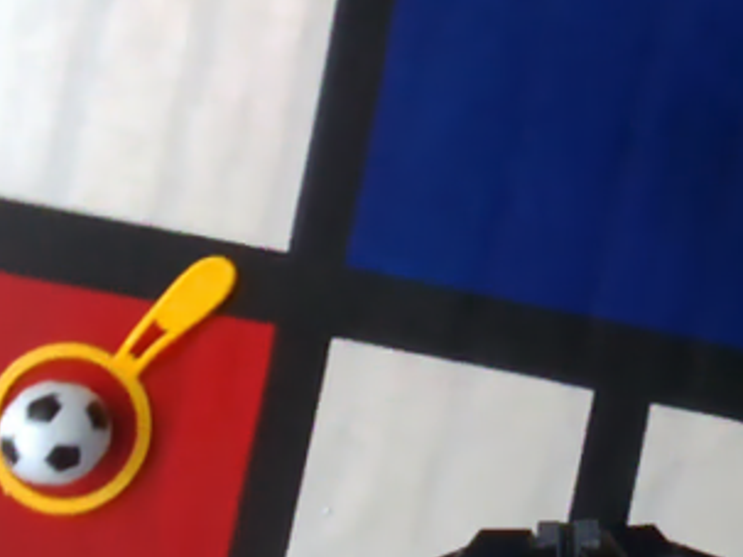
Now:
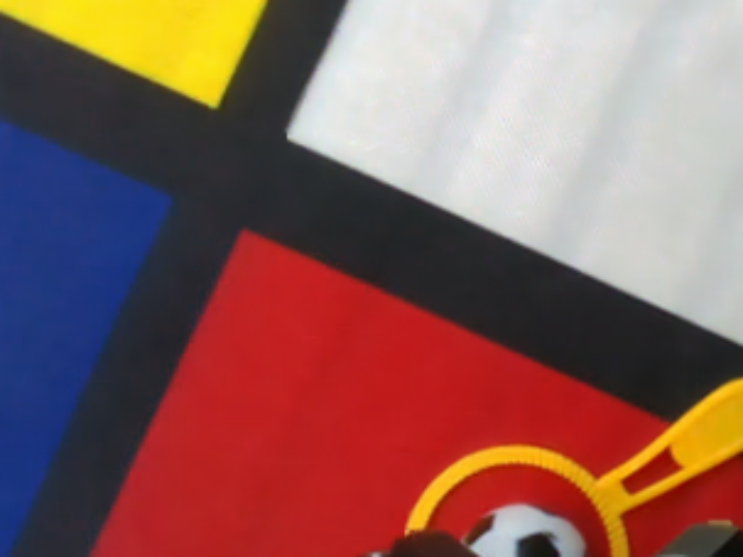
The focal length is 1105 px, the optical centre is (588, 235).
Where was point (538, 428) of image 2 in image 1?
[61, 329]
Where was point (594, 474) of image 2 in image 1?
[110, 352]
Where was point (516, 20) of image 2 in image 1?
out of view
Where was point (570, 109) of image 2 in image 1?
[36, 94]
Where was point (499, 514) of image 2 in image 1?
[27, 392]
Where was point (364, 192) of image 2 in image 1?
out of view
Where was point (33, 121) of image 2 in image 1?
out of view
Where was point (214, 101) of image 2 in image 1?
out of view
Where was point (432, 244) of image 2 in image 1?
out of view
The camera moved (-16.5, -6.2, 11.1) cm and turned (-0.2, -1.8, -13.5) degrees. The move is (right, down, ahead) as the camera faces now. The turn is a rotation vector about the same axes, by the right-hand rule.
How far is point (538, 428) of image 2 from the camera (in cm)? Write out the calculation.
Match in image 1: (61, 329)
Lens distortion: small
Corrected for the turn = (61, 329) rotated by (0.2, 1.8, 13.5) degrees = (96, 204)
Shift in x = 96 - 538 = -442 px
Pixels from centre = 96 - 588 = -492 px
Depth = (focal length * move right - pixels from centre * move ahead) / shift = (1105 * (-16.5) - (-492) * 11.1) / (-442) = (-18232.5 - (-5461.2)) / (-442) = -12771.3 / (-442) = 28.9 cm
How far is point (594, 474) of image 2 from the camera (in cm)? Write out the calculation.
Match in image 1: (110, 352)
Lens distortion: small
Corrected for the turn = (110, 352) rotated by (0.2, 1.8, 13.5) degrees = (137, 237)
Shift in x = 137 - 594 = -457 px
Pixels from centre = 137 - 588 = -451 px
Depth = (focal length * move right - pixels from centre * move ahead) / shift = (1105 * (-16.5) - (-451) * 11.1) / (-457) = (-18232.5 - (-5006.1)) / (-457) = -13226.4 / (-457) = 28.9 cm
